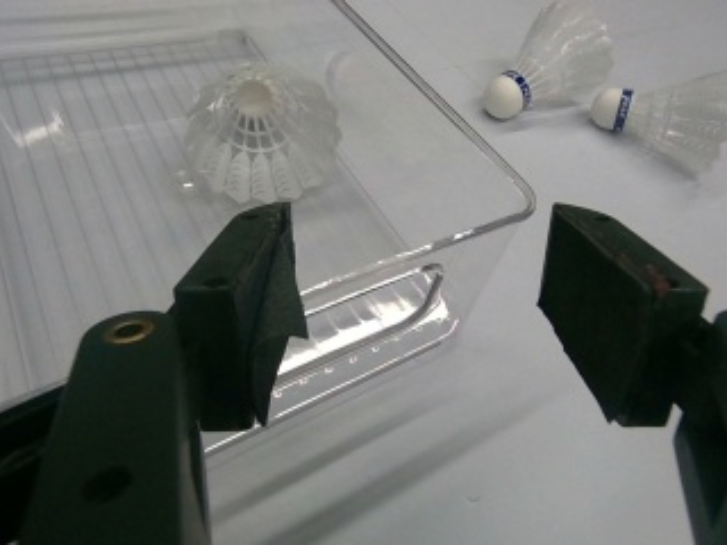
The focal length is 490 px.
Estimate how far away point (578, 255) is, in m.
0.10
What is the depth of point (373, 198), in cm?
24.9
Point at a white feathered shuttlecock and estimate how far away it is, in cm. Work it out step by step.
Pixel: (564, 62)
Opposite edges: (520, 48), (583, 92)
Span in the image = √((583 - 520)² + (92 - 48)²) = 77 px
Physical span ≈ 5.0 cm
Depth = focal length × physical span / span in the image = 490 × 5.0 / 77 = 31.8 cm
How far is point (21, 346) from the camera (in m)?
0.17
